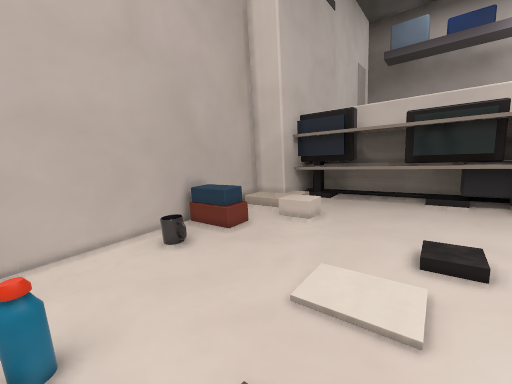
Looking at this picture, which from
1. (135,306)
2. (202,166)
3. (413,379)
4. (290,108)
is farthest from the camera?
(290,108)

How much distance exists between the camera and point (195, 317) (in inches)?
17.57

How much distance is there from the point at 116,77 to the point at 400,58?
3011mm

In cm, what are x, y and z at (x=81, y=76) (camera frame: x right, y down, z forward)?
(-56.6, -37.4, 76.8)

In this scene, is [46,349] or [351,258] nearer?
[46,349]

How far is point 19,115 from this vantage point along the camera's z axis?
2.166 ft

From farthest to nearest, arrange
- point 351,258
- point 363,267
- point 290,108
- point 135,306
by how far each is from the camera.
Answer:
point 290,108, point 351,258, point 363,267, point 135,306

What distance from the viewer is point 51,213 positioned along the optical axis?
72.6cm

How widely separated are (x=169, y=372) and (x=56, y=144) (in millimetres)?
745

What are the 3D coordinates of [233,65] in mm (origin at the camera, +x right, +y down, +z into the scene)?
(-125, -701, 1313)

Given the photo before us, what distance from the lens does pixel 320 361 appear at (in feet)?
1.110

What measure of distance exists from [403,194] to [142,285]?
4.313ft

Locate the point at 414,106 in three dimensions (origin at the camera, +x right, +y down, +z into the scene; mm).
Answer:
(865, -467, 1293)

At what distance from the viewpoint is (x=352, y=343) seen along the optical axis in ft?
1.201

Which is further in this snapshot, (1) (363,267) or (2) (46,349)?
(1) (363,267)

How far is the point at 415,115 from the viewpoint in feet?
3.672

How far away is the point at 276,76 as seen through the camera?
1327mm

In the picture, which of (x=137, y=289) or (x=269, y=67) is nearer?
(x=137, y=289)

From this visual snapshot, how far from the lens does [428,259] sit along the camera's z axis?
552 mm

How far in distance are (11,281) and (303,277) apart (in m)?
0.511

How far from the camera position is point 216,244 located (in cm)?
80.4

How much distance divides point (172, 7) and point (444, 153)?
4.456 feet

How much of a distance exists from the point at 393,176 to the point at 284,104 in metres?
0.774
